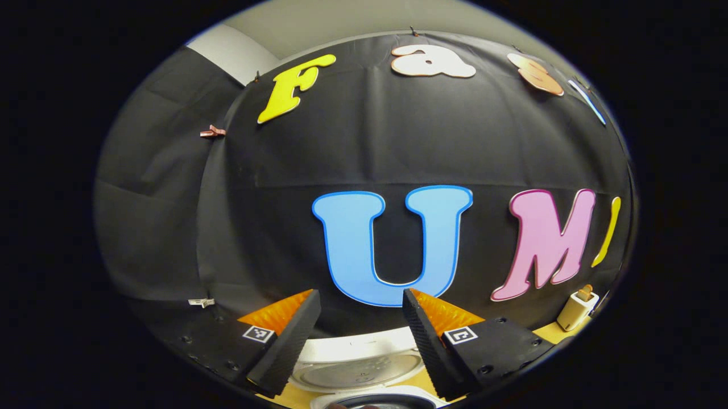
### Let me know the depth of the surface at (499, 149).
28.0 centimeters

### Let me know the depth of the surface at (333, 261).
40.5 centimeters

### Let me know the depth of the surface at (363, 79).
37.3 centimeters

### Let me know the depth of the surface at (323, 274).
42.4 centimeters

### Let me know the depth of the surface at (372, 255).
37.8 centimeters

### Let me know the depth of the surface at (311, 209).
41.6 centimeters

